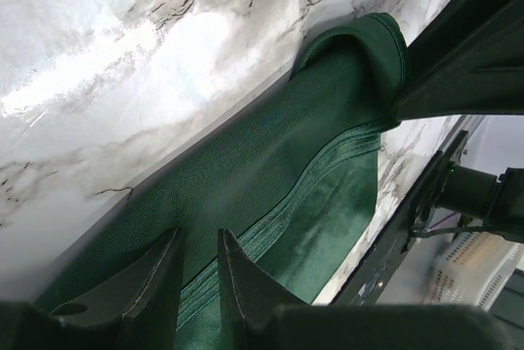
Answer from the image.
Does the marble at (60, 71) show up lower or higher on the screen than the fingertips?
Higher.
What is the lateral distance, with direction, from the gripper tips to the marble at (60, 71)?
3.3cm to the left.
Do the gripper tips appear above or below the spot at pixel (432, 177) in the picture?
Below.
